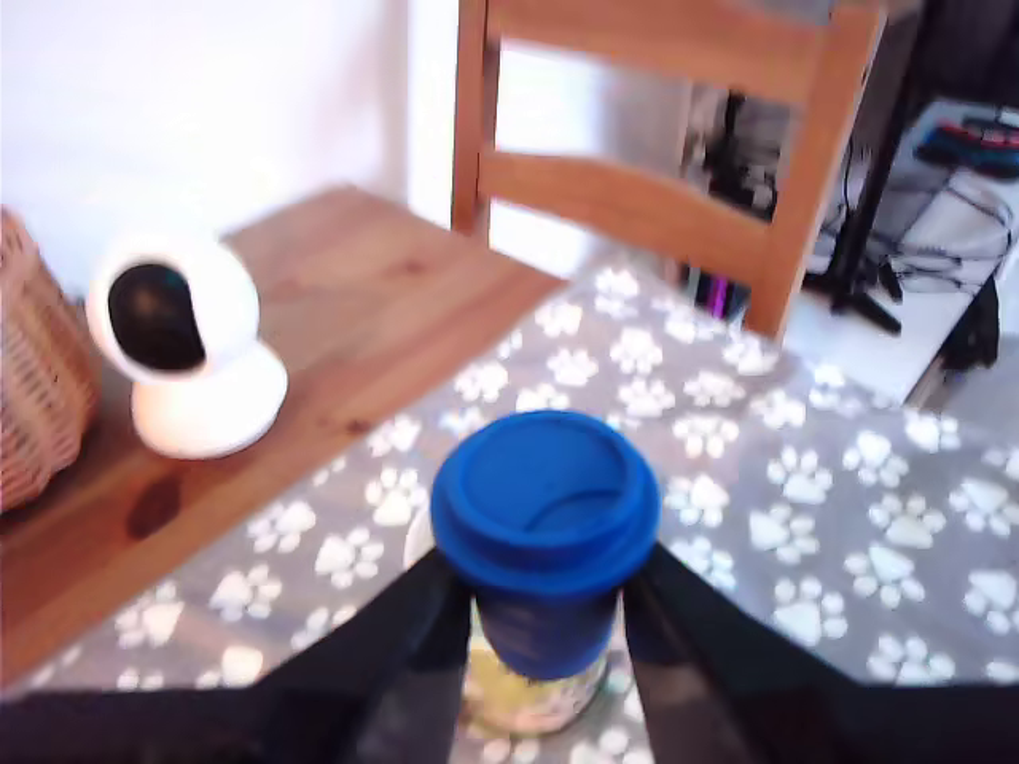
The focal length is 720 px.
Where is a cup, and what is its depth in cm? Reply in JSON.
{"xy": [546, 508], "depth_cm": 10.0}
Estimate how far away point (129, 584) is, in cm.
32.4
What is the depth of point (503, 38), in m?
0.555
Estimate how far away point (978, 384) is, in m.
1.161
